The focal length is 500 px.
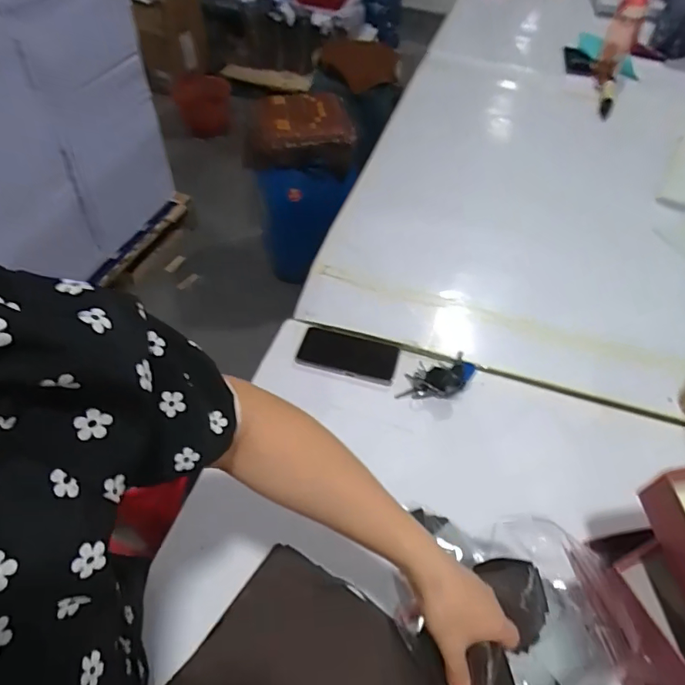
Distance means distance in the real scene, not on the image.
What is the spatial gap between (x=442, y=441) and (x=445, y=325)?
26.5 centimetres

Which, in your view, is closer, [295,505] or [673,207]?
[295,505]

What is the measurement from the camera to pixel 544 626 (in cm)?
53.2

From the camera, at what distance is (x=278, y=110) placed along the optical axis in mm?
1702

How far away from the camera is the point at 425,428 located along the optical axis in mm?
786

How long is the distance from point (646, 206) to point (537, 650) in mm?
1086

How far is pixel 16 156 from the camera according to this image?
1398 millimetres

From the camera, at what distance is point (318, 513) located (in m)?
0.42

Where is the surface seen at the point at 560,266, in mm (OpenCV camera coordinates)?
(537, -187, 1240)

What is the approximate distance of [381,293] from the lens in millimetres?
967

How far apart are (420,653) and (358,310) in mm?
608

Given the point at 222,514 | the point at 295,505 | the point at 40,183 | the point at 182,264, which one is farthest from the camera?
the point at 182,264

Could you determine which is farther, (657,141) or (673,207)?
(657,141)

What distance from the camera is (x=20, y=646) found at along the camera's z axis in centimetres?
21.7

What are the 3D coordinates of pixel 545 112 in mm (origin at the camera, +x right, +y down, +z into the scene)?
(610, -691, 1527)

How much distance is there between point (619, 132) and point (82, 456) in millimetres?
1756

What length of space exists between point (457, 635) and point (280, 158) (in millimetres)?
1585

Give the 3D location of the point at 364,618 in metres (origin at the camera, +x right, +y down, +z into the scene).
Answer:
(0.024, 0.301, 0.542)

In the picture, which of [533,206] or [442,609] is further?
[533,206]

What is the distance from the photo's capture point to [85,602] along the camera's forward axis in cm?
24.7

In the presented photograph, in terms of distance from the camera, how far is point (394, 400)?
808 millimetres

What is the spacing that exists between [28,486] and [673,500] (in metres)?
0.56

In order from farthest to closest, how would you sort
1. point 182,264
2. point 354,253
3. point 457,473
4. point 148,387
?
point 182,264 → point 354,253 → point 457,473 → point 148,387
